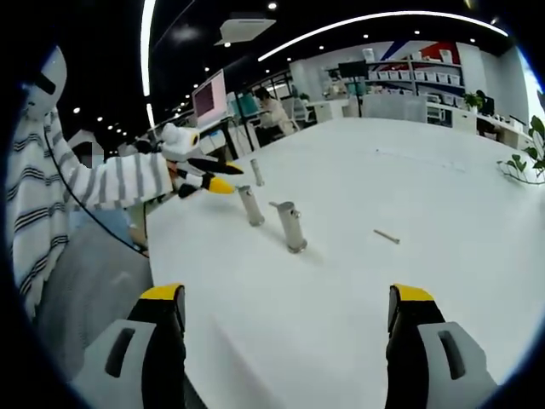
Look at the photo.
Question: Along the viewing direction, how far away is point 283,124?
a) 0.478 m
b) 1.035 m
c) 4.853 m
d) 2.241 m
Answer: d) 2.241 m

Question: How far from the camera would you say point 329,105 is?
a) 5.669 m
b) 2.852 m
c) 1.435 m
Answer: b) 2.852 m

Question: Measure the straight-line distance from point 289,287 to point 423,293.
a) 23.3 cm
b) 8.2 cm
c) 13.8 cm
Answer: c) 13.8 cm

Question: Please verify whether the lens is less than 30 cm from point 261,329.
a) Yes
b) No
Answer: a) Yes

